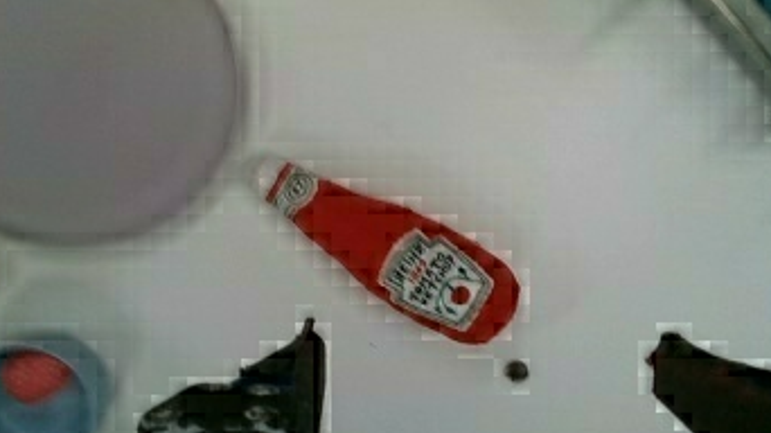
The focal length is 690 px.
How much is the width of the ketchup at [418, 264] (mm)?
61 millimetres
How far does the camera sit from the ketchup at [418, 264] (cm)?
48.3 centimetres
